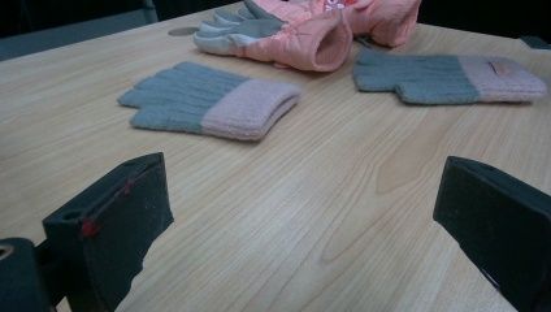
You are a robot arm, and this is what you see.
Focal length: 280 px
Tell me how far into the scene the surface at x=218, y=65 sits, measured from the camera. about 32.8 centimeters
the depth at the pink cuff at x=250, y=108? about 21.9 centimeters
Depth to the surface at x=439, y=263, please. about 13.3 centimeters
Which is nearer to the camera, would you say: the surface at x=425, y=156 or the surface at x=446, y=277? the surface at x=446, y=277
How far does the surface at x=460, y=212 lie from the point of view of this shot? about 8.2 centimeters
